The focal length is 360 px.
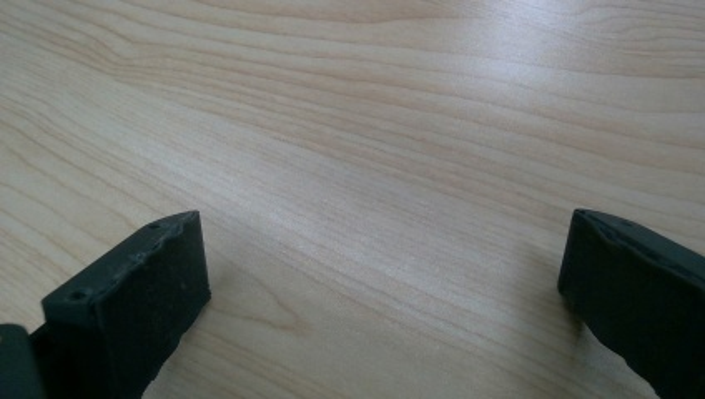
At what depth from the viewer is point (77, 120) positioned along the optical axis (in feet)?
0.406

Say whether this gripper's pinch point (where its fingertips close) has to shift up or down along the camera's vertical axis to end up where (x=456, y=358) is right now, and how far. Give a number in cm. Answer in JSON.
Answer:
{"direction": "down", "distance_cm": 3.3}

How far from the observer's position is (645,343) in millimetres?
63

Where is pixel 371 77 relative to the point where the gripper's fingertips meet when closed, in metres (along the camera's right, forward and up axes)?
(-0.002, 0.018, 0.050)

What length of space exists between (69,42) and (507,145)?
0.169 m

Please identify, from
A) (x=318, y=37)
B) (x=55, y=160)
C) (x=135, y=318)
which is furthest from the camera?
(x=318, y=37)

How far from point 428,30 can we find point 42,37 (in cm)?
15.3

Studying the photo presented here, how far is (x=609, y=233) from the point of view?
7.1 centimetres

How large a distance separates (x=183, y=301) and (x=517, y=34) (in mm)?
146

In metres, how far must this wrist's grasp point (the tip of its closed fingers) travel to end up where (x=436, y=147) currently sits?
0.030

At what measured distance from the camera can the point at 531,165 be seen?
0.369 feet

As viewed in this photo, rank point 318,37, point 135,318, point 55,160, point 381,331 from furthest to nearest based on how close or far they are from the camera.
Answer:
1. point 318,37
2. point 55,160
3. point 381,331
4. point 135,318

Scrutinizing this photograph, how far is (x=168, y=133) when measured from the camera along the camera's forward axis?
0.120 metres

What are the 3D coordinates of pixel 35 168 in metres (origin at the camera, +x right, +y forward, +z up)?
(-0.102, 0.115, 0.010)

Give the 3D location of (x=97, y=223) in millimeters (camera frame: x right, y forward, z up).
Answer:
(-75, 106, -7)

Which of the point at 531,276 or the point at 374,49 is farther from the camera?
the point at 374,49

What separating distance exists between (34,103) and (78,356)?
0.383ft

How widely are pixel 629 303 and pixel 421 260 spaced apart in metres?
0.046

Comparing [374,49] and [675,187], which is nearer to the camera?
[675,187]

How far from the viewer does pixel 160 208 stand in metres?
0.108

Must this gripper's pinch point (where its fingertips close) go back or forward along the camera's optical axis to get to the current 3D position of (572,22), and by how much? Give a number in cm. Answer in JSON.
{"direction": "forward", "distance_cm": 2.9}

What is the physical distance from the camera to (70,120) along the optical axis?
124mm

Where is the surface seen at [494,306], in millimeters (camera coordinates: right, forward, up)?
(37, 94, -28)

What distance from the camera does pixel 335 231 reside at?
10.4 centimetres

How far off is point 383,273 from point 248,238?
0.129 feet

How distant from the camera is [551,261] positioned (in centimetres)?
9.9
